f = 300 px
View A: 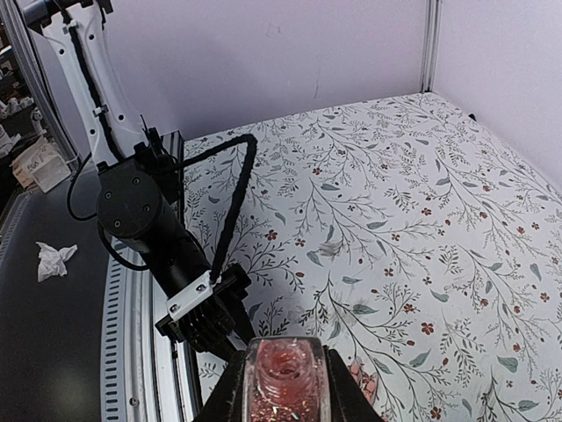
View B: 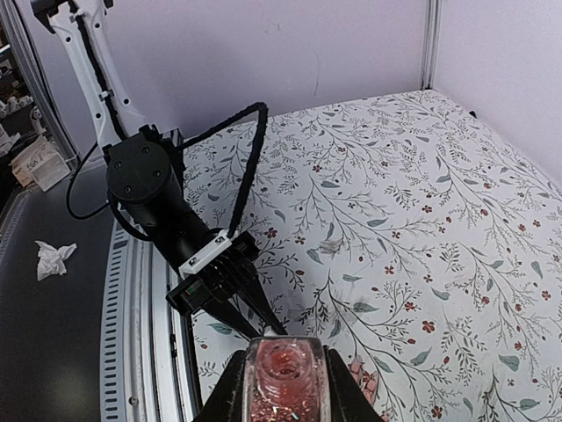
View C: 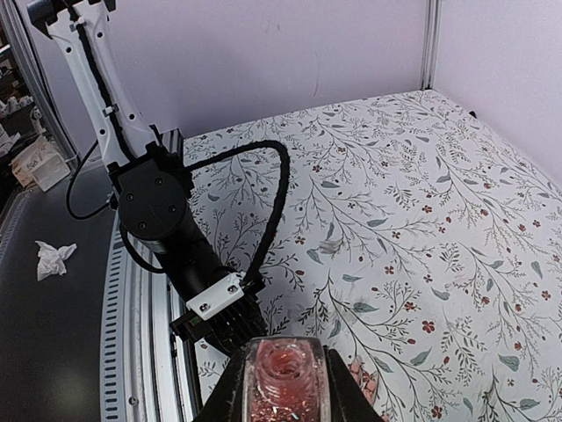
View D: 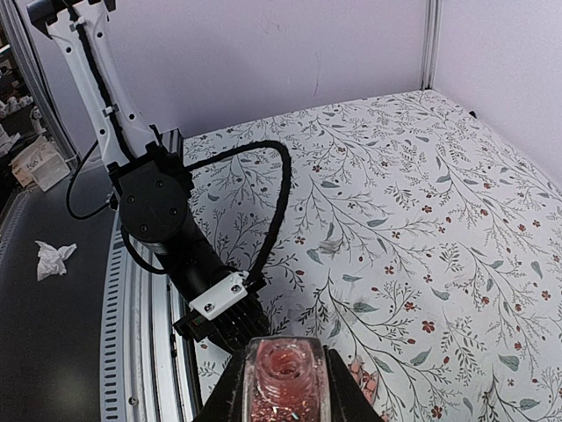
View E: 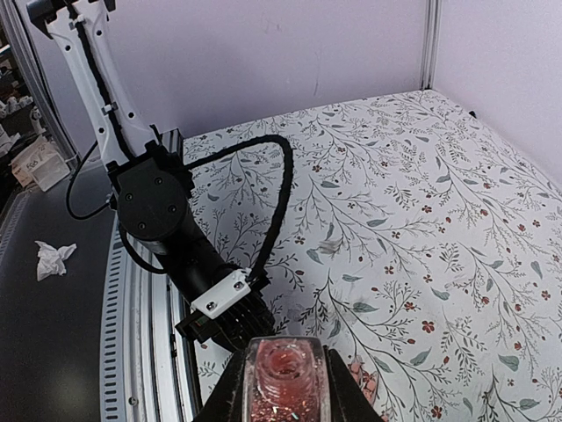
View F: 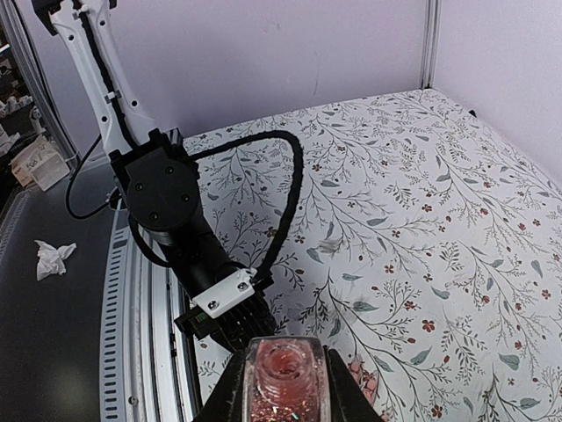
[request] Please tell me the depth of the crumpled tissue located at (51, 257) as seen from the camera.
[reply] about 16.3 in
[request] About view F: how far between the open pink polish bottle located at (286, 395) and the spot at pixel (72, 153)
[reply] about 32.3 in
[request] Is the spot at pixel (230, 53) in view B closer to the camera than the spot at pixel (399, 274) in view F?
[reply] no
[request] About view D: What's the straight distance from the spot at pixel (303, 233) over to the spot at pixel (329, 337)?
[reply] about 6.4 in
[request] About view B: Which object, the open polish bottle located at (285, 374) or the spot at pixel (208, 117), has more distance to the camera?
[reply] the spot at pixel (208, 117)
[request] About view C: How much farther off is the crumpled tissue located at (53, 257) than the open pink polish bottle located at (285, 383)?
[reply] about 13.8 in
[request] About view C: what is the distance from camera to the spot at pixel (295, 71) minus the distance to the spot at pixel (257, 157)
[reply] about 4.6 in
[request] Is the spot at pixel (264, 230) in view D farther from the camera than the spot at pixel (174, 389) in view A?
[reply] yes
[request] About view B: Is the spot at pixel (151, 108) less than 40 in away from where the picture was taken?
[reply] yes
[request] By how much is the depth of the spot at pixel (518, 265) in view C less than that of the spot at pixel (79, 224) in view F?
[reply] 6.4 in
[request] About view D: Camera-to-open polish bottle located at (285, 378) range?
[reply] about 2.6 in
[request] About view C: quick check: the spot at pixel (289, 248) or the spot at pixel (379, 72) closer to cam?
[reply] the spot at pixel (289, 248)
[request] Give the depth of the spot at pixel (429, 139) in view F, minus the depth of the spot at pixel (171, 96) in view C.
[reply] -3.6 in
